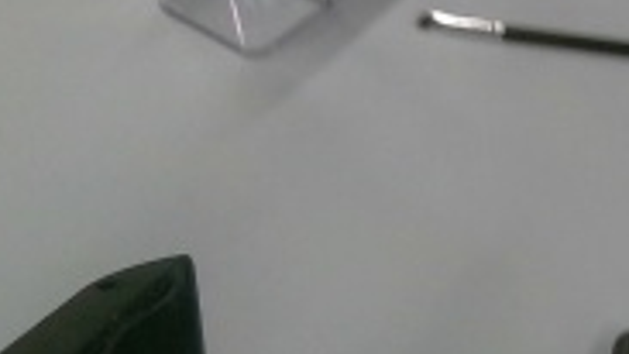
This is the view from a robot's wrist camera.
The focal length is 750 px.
1. Camera-to-surface at <32, 142> range? (Unit: centimeters)
28.3 centimeters.
2. From this vantage point, how far off is the surface at <25, 91>? (Unit: centimeters)
30.1 centimeters.
3. The surface at <290, 159> farther than the surface at <269, 311> by? (Unit: centimeters)
3.9 centimeters.
4. Which is farther away in this picture, the surface at <369, 187> or the surface at <101, 317>?
The surface at <369, 187>.
5. How far off is the surface at <190, 194> from whoever took this picture? (Unit: centimeters)
26.0 centimeters.
